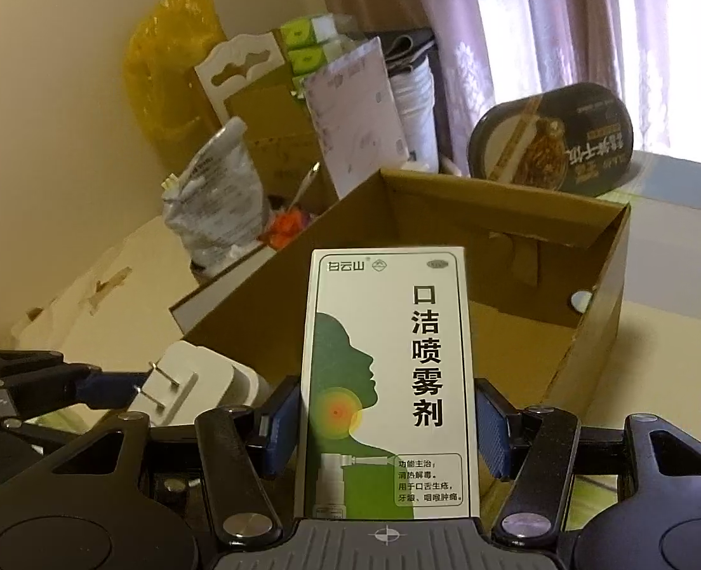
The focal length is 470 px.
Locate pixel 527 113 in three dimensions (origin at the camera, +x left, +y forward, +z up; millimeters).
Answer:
(-177, 433, 174)

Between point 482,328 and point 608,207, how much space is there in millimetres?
158

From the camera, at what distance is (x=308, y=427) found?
114mm

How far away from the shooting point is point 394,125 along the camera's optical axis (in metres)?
1.37

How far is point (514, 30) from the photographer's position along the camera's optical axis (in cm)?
125.2

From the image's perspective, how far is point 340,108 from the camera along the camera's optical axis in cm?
114.4

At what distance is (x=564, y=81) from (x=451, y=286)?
1.43 metres

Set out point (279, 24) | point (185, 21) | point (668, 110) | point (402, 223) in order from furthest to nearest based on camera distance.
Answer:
point (279, 24) > point (185, 21) > point (668, 110) > point (402, 223)

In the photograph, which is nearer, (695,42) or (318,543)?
(318,543)

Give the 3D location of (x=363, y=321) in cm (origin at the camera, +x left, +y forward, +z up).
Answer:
(-0.3, 12.6, -1.0)

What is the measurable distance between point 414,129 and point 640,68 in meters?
0.75

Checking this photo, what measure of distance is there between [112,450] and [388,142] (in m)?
1.37

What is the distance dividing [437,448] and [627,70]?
142.0cm

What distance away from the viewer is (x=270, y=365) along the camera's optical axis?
351 mm

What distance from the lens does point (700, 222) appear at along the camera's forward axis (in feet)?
1.30

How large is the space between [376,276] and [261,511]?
0.262 feet

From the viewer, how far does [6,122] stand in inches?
44.55

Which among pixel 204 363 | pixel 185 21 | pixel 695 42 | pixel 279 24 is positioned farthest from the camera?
pixel 279 24

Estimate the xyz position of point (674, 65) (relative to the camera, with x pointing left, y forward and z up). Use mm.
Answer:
(-908, 1005, 625)

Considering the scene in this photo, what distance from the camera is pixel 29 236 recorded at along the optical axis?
51.55 inches

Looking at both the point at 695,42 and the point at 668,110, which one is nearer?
the point at 695,42

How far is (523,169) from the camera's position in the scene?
0.45 m

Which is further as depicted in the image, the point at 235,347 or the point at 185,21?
the point at 185,21
